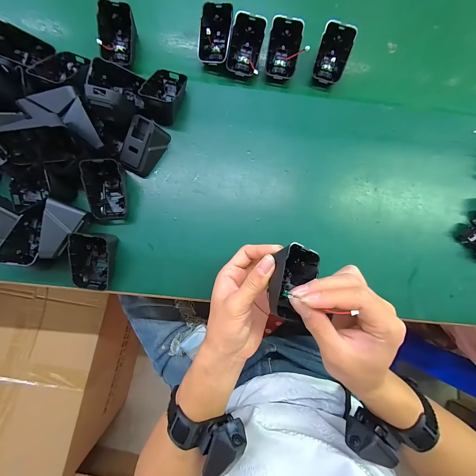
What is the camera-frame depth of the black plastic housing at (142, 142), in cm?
29.3
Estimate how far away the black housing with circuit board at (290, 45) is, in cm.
32.6
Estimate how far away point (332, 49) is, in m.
0.317
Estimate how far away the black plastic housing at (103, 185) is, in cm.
28.3
